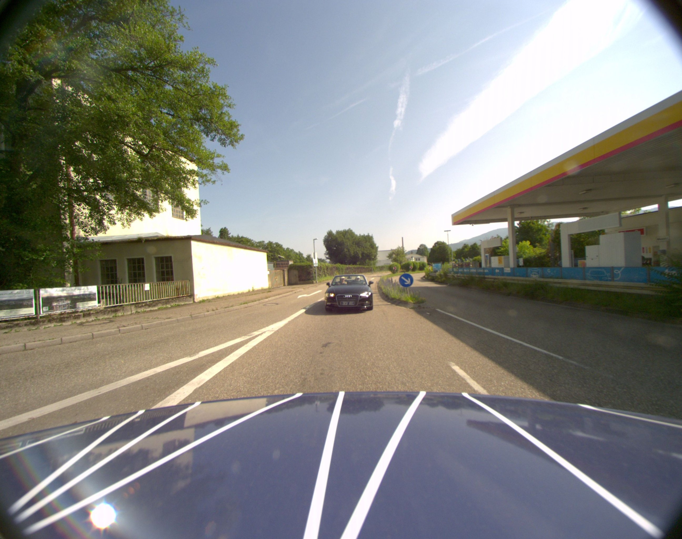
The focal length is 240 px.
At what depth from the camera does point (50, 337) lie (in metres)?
6.34

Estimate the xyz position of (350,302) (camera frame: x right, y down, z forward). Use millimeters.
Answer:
(296, 1076, 8617)

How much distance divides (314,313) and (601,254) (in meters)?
11.1

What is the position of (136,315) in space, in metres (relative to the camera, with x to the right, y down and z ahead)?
(-8.01, 1.68, 9.31)

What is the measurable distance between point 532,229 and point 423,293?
45311 millimetres

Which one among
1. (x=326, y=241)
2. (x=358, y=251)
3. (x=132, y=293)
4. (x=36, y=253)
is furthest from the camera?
(x=326, y=241)

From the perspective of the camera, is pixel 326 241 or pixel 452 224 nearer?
pixel 452 224

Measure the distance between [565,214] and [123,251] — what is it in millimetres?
29237

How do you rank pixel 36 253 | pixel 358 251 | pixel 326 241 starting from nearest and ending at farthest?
pixel 36 253 < pixel 358 251 < pixel 326 241

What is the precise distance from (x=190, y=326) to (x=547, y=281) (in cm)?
1365

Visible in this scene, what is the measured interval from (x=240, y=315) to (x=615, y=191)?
18.8 m

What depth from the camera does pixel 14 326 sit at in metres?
7.41

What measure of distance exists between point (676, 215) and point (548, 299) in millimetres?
12888

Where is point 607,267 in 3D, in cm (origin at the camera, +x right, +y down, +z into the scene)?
(978, -17, 882)

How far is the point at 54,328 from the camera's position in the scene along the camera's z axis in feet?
22.4

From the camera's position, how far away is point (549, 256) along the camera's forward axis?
2863 centimetres

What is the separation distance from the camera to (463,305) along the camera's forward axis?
9677 mm

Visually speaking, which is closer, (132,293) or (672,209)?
(132,293)

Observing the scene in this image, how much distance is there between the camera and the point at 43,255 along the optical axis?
7.28 metres

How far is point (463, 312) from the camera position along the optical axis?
8.48 metres

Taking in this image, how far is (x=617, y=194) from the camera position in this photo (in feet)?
41.5

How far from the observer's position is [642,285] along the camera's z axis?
7.44 metres
